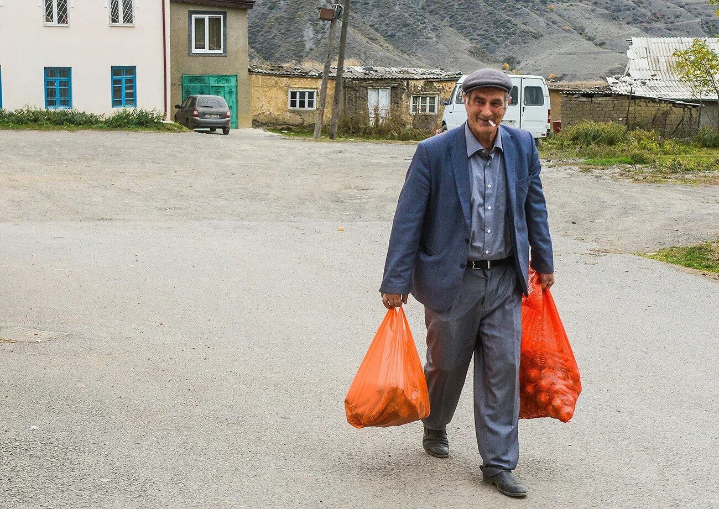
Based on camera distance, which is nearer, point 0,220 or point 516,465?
point 516,465

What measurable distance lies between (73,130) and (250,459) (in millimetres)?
27435

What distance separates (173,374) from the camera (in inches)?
226

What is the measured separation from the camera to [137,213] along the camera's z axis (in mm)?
13203

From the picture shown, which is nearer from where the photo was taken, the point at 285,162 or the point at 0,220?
the point at 0,220

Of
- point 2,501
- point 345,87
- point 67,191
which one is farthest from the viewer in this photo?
point 345,87

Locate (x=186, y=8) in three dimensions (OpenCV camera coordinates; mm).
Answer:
(-7773, -11093, 40656)

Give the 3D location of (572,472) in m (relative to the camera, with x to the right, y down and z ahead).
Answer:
(1.01, 1.04, 4.30)

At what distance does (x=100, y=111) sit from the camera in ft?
120

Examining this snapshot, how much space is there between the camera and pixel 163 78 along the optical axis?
3738cm

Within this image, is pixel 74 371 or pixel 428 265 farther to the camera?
pixel 74 371

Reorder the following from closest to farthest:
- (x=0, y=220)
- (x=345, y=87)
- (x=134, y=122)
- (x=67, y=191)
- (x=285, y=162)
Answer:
(x=0, y=220), (x=67, y=191), (x=285, y=162), (x=134, y=122), (x=345, y=87)

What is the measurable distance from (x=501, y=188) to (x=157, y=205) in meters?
10.6

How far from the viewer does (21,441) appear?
4.50m

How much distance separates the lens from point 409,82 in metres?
45.6

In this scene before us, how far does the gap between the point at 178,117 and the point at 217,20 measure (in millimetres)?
7349

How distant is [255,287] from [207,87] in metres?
34.5

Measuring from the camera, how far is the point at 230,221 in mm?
12586

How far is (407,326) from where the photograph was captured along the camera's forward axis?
4.24m

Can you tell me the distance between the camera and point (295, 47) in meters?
74.6

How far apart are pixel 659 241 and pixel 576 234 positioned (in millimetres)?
1113

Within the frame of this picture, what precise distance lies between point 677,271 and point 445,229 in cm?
623

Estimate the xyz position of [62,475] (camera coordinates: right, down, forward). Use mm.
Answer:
(-1346, 1004, 4102)
